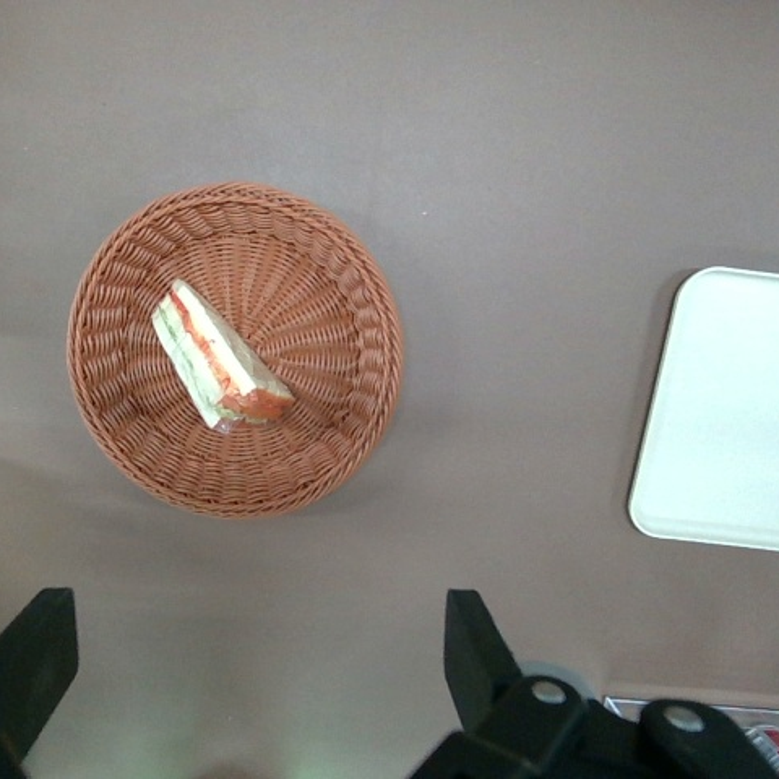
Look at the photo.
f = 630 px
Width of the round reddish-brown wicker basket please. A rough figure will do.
29 centimeters.
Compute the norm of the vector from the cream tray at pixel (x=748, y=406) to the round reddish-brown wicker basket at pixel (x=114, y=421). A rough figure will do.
60 centimeters.
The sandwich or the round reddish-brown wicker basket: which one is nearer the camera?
The sandwich.
